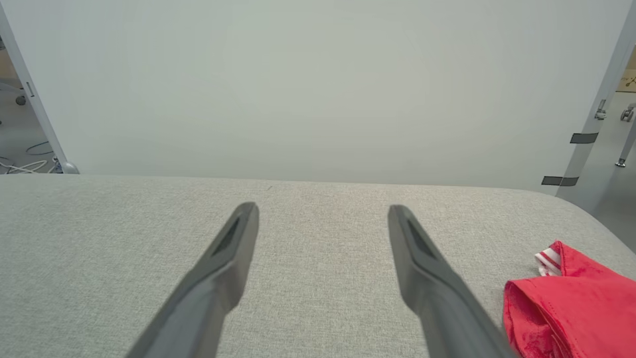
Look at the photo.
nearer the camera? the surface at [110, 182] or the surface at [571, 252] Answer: the surface at [571, 252]
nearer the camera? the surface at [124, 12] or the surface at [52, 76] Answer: the surface at [124, 12]
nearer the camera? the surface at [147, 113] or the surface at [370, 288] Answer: the surface at [370, 288]
